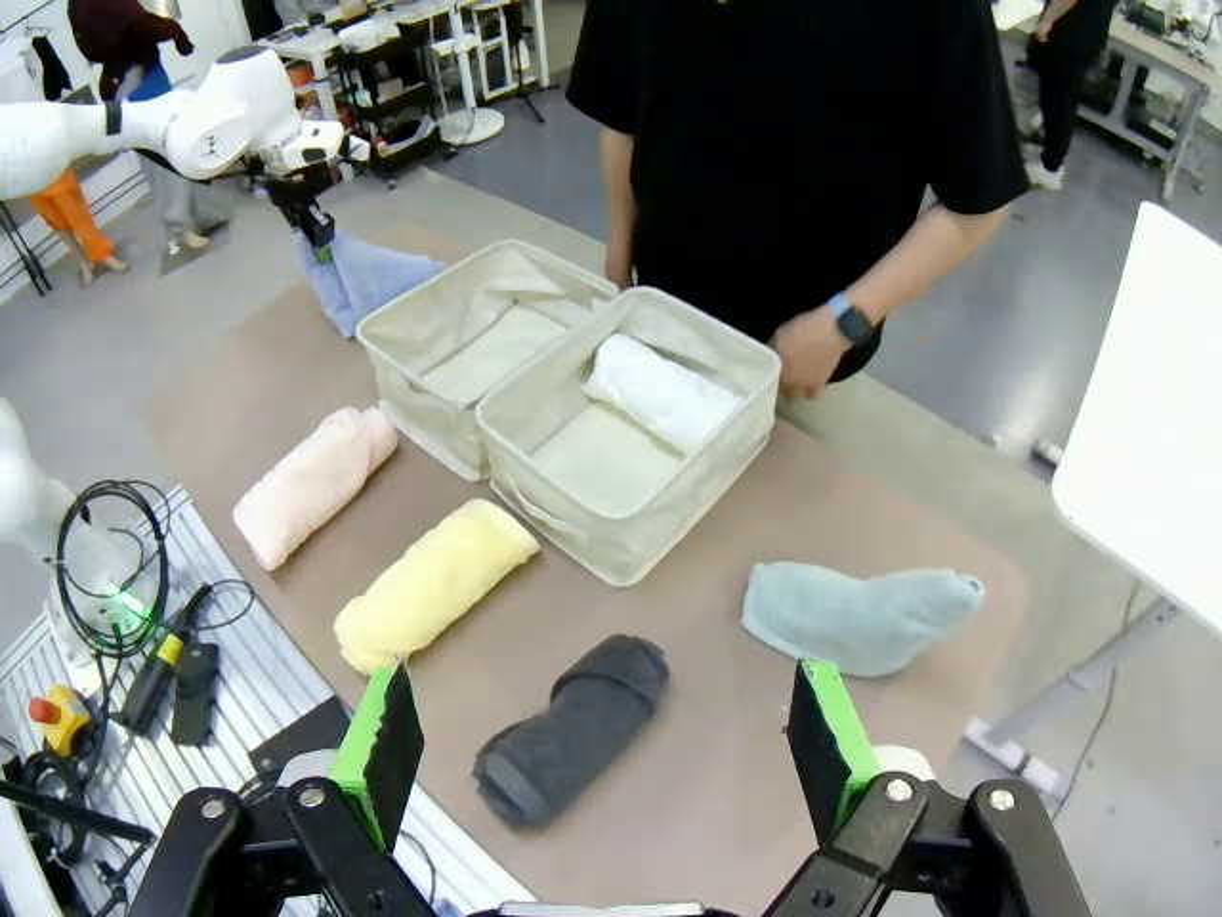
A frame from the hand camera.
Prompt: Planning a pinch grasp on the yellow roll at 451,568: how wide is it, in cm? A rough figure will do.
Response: 8 cm wide.

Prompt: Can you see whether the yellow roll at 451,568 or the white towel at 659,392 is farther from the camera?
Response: The farther one is the white towel.

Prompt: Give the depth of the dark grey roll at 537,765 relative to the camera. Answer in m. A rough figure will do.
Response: The depth is 0.55 m.

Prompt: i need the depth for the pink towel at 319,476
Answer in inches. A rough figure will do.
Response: Depth: 30 in.

